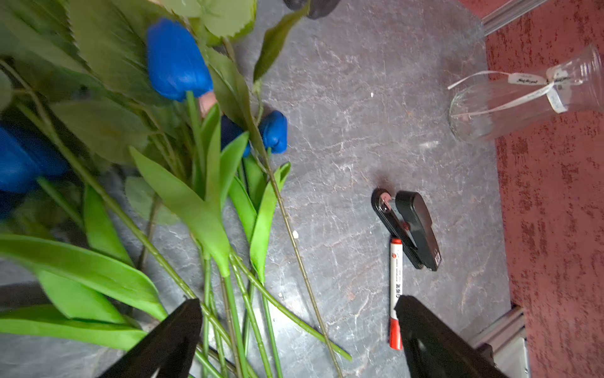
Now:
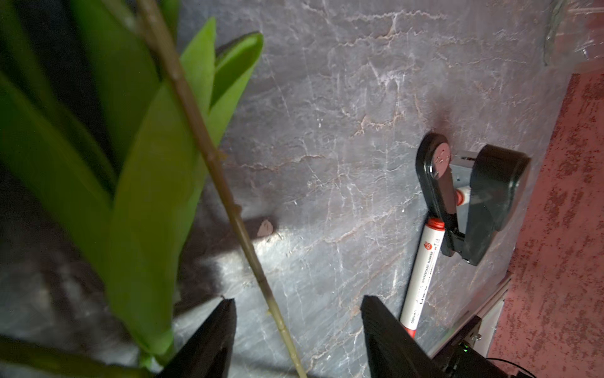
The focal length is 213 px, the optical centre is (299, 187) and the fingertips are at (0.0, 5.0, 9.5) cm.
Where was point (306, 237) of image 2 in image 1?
[314, 241]
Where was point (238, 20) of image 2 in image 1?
[282, 159]
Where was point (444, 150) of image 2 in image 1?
[386, 197]
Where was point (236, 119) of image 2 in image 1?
[282, 190]
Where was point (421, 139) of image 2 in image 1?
[371, 192]
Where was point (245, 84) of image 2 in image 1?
[285, 178]
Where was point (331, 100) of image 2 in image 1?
[318, 179]
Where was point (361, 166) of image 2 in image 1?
[337, 207]
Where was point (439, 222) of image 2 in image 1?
[397, 239]
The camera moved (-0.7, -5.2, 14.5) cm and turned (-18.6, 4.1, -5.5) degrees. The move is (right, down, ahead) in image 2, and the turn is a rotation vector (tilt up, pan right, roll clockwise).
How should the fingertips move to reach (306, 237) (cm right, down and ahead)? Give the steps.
Same point in image 1: (314, 241)
Lens distortion: small
Without the rotation = (314, 241) rotated by (18.6, -4.1, 5.5) degrees = (297, 171)
Shift in y = 171 - 237 = -66 px
Pixels from centre = 171 - 187 = -16 px
Depth = (focal length * move down - pixels from centre * move ahead) / shift = (213 * (-5.2) - (-16) * 14.5) / (-66) = (-1107.6 - (-232)) / (-66) = -875.6 / (-66) = 13.3 cm
Right of the camera ≈ 0.4 cm
Down from the camera ≈ 2.9 cm
From the fingertips = (right, down, depth) - fingertips = (0.4, 2.9, 13.3) - (0.0, 5.0, 9.5) = (0.4, -2.1, 3.8) cm
Is that point where the fingertips would close? no
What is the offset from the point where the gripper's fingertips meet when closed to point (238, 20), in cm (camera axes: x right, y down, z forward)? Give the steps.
Same point in image 1: (282, 159)
Lens distortion: small, but non-square pixels can throw off triangulation
Estimated depth ≈ 8.2 cm
Right of the camera ≈ -2.4 cm
Down from the camera ≈ -6.0 cm
From the fingertips = (right, down, depth) - fingertips = (-2.4, -6.0, 8.2) - (0.0, 5.0, 9.5) = (-2.4, -11.0, -1.3) cm
Is that point where the fingertips would close? no
